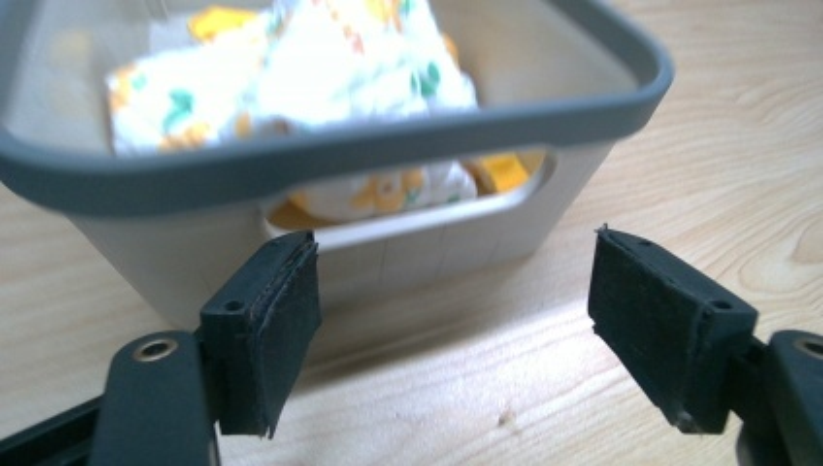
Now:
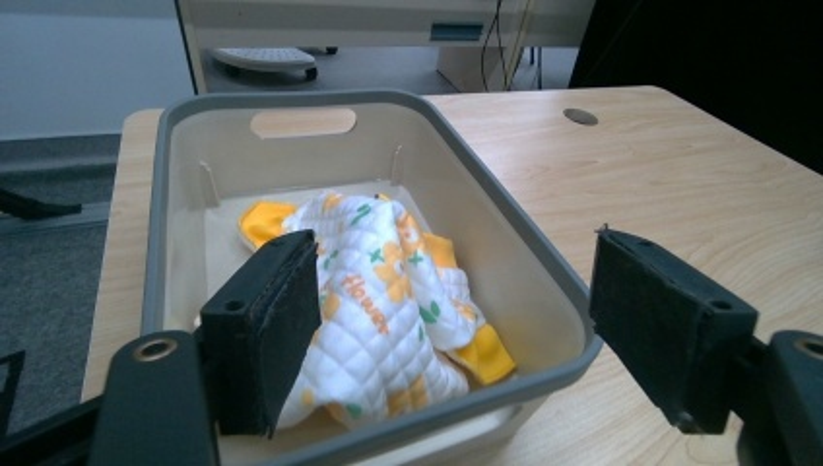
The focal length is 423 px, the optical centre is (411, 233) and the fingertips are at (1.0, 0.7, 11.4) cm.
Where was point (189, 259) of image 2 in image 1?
[124, 64]
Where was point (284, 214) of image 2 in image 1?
[246, 17]
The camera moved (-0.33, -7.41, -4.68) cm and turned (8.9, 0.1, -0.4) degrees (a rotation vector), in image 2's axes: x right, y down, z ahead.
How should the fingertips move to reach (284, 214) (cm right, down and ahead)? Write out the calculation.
Match in image 1: (246, 17)
Lens distortion: small
With the camera's turn undone = (246, 17) rotated by (-8.9, -0.1, 0.4) degrees = (257, 93)
Shift in y = 93 - 214 = -121 px
Pixels from centre = 93 - 233 = -140 px
Depth = (focal length · move down - pixels from centre · move ahead) / shift = (423 · (-7.41) - (-140) · (-4.68)) / (-121) = (-3134.43 - 655.2) / (-121) = -3789.63 / (-121) = 31.3 cm
Right of the camera = (x - centre x) · depth / focal length = (284 - 411) · 31.3 / 423 = -9.4 cm
Down from the camera = (y - centre y) · depth / focal length = (214 - 233) · 31.3 / 423 = -1.4 cm
From the fingertips = (right, down, depth) - fingertips = (-9.4, -1.4, 31.3) - (1.0, 0.7, 11.4) = (-10.4, -2.1, 19.9) cm
Between the fingers? no
